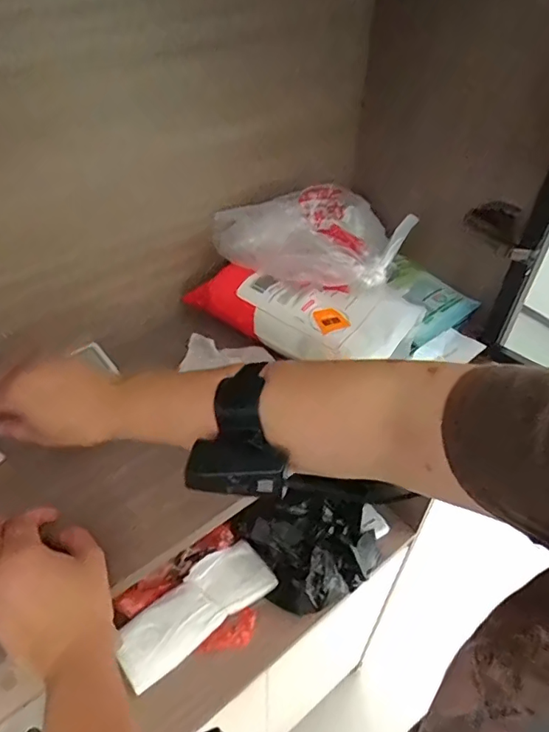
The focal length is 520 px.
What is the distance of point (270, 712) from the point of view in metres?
1.353

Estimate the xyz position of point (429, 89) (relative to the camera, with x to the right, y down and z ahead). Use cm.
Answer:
(17.6, -31.3, 58.8)

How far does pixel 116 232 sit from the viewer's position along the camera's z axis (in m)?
0.589

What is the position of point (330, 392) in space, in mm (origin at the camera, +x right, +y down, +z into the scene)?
(40, 19, 370)

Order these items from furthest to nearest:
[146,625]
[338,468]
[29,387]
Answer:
[146,625]
[29,387]
[338,468]

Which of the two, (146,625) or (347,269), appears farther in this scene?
(146,625)

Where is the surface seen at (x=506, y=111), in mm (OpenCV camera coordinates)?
(237, -260, 531)

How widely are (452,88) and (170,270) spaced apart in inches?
14.59

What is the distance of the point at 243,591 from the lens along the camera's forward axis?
35.02 inches

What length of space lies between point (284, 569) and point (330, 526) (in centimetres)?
11.4

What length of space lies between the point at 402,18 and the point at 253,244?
265 mm

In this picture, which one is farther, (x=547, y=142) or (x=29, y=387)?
(x=547, y=142)

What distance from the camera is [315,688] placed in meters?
1.392

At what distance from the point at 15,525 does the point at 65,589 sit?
77mm

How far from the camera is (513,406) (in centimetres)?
28.2

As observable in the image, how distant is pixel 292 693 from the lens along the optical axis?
54.32 inches

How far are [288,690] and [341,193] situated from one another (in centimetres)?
131.5

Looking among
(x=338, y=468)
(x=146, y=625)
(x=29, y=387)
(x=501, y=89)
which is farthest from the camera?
(x=146, y=625)

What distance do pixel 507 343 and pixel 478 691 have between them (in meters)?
0.482

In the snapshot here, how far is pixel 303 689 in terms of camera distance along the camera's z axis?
4.551ft

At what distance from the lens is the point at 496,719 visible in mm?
215

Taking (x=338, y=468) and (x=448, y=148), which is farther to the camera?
(x=448, y=148)

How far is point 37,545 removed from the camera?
392 mm
